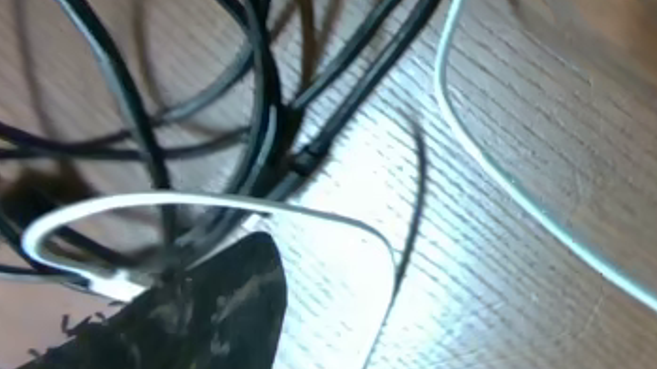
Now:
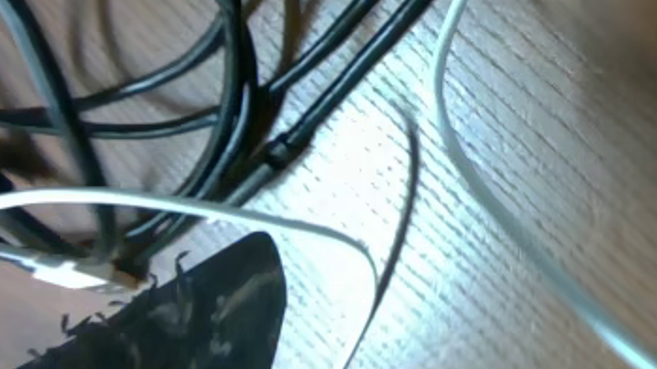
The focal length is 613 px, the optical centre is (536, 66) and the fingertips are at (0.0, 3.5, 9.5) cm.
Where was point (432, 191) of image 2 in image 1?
[438, 184]
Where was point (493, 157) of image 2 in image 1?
[489, 149]
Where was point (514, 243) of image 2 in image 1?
[514, 223]
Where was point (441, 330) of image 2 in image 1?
[454, 308]
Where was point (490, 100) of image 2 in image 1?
[482, 100]
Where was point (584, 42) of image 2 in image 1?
[558, 45]
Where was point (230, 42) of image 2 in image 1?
[259, 68]
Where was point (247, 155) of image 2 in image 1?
[273, 168]
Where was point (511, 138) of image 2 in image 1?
[502, 131]
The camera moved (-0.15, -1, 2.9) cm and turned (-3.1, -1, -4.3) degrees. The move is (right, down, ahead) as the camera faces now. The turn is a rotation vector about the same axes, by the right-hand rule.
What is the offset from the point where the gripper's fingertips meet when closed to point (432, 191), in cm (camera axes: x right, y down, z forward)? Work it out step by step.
In image 1: (438, 184)
Lens distortion: small
With the camera's turn undone = (438, 184) rotated by (3.1, 1, 4.3) degrees = (442, 143)
Disparity in y = 143 − 191 = -48 px
Pixels from centre = 143 − 66 = 77 px
Depth = (focal length × move down − pixels from centre × move ahead) / disparity = (613 × (-1) − 77 × 2.9) / (-48) = (-613 − 223.3) / (-48) = -836.3 / (-48) = 17.4 cm
Right of the camera = (x − centre x) × depth / focal length = (432 − 536) × 17.4 / 613 = -3.0 cm
Down from the camera = (y − centre y) × depth / focal length = (191 − 66) × 17.4 / 613 = 3.5 cm
Offset = (right, down, depth) − fingertips = (-3.0, 3.5, 17.4) − (0.0, 3.5, 9.5) = (-3.0, 0.0, 7.9) cm
Between the fingers? no
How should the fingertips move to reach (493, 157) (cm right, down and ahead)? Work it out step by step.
In image 1: (489, 149)
Lens distortion: small
With the camera's turn undone = (489, 149) rotated by (3.1, 1, 4.3) degrees = (495, 112)
Disparity in y = 112 − 157 = -45 px
Pixels from centre = 112 − 66 = 46 px
Depth = (focal length × move down − pixels from centre × move ahead) / disparity = (613 × (-1) − 46 × 2.9) / (-45) = (-613 − 133.4) / (-45) = -746.4 / (-45) = 16.6 cm
Right of the camera = (x − centre x) × depth / focal length = (493 − 536) × 16.6 / 613 = -1.2 cm
Down from the camera = (y − centre y) × depth / focal length = (157 − 66) × 16.6 / 613 = 2.5 cm
Offset = (right, down, depth) − fingertips = (-1.2, 2.5, 16.6) − (0.0, 3.5, 9.5) = (-1.2, -1.0, 7.1) cm
Between the fingers? no
